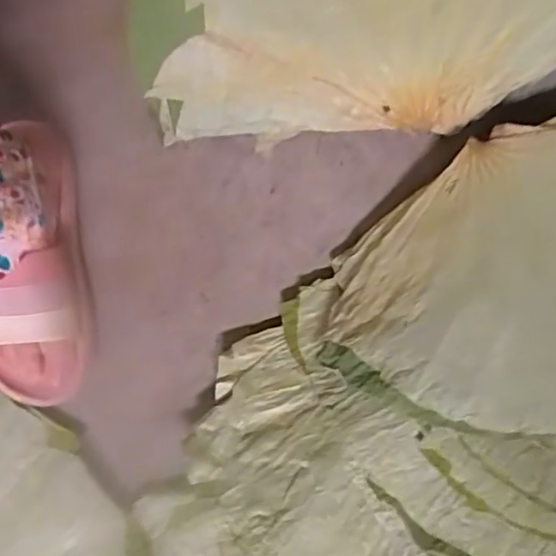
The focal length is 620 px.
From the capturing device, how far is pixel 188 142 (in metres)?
0.60

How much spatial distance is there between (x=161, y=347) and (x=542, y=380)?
313 millimetres

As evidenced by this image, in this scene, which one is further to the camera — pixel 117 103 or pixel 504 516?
pixel 117 103

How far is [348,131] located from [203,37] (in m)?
0.17

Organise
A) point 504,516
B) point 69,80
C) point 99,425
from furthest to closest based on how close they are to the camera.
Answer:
point 69,80
point 99,425
point 504,516

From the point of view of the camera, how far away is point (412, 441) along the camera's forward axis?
0.49 meters

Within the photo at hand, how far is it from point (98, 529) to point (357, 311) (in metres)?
0.28

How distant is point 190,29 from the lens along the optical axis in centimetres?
52.3

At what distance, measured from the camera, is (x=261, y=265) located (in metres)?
0.58

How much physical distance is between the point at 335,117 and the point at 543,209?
0.664 feet

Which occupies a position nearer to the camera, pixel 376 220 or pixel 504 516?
pixel 504 516

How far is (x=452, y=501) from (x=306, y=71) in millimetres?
377

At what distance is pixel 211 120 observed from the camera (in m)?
0.59

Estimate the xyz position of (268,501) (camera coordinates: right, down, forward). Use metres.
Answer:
(-0.010, 0.173, 0.487)

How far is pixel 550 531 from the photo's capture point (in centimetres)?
45.8

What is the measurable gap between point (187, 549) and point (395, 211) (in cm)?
34.4

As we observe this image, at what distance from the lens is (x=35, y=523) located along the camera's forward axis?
0.50 metres

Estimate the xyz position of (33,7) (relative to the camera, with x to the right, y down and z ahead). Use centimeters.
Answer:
(-23.7, -26.1, 58.1)

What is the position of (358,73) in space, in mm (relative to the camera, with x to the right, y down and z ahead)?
(70, -185, 564)

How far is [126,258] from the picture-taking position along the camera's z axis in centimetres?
57.0

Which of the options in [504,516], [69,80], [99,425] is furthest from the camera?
[69,80]

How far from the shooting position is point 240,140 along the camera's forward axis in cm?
60.0
